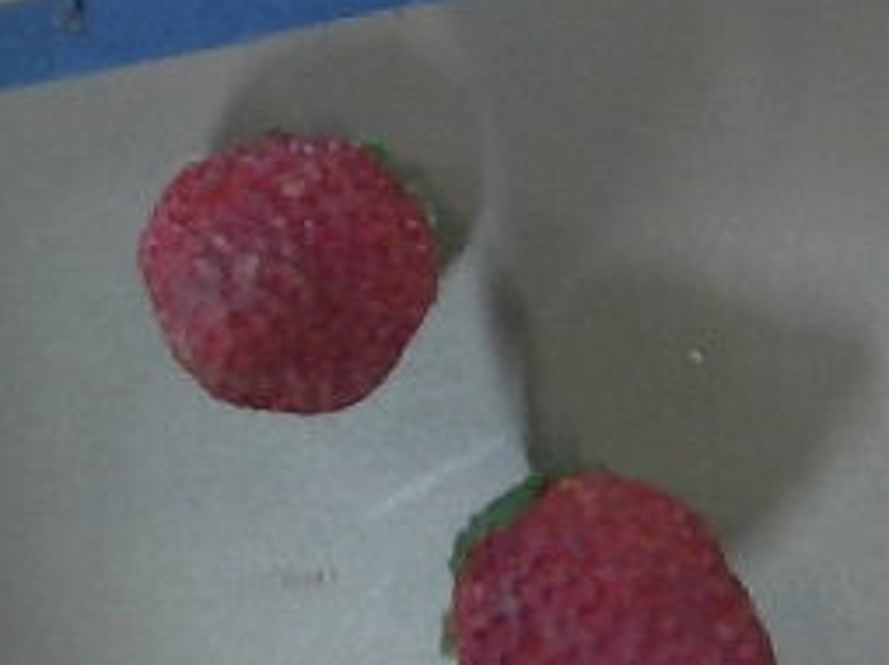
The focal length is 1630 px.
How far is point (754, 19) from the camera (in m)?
0.17
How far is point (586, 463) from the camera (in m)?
0.19
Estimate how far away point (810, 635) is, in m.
0.19
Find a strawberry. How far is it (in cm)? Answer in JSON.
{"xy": [288, 260], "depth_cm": 16.2}
